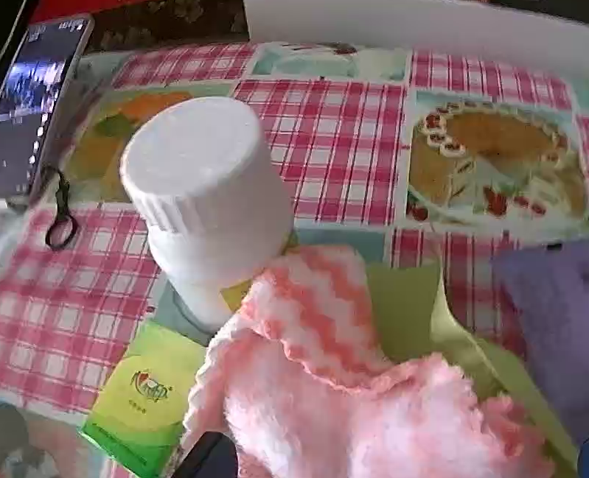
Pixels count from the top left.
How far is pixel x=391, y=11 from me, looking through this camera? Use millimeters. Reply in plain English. 355 mm.
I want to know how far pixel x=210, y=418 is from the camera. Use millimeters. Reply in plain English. Pixel x=210, y=418 sits about 165 mm away.
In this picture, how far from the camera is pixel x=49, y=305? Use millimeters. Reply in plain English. 236 mm from the camera.
